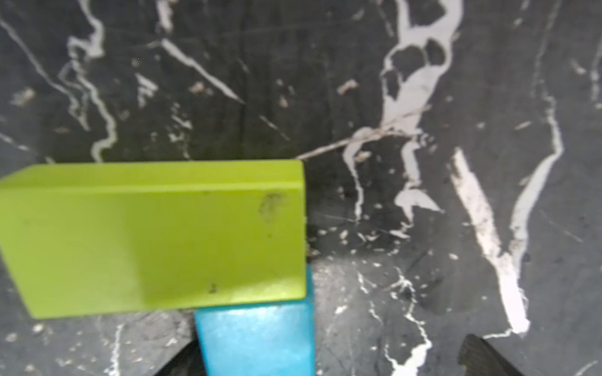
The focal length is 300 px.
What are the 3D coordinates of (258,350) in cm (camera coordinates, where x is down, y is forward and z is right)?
(3.8, 7.7, -1.0)

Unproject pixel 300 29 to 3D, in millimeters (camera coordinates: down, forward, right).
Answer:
(-31, 61, 0)

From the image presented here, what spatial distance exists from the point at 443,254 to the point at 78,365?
113mm

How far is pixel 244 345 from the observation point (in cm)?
7.6

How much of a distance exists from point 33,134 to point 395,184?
0.266ft

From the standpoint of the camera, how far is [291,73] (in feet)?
0.213

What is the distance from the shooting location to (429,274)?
0.089 m

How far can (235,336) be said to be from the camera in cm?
7.5

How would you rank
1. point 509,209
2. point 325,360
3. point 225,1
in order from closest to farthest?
point 225,1 < point 509,209 < point 325,360

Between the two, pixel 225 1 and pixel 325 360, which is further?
pixel 325 360

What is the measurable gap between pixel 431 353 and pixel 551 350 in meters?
0.053

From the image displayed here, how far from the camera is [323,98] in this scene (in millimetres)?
67

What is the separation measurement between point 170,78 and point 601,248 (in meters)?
0.135

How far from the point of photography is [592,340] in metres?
0.106

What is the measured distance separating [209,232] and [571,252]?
0.362 ft

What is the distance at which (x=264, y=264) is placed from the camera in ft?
0.218

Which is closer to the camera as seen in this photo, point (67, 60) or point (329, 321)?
point (67, 60)

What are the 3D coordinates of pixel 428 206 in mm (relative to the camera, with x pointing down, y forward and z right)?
(5, 79, 36)

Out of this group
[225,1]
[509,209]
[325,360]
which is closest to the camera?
[225,1]

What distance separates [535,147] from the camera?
73mm

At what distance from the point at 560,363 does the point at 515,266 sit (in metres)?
0.061

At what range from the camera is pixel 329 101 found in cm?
6.7

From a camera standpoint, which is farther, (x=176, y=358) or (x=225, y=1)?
(x=176, y=358)
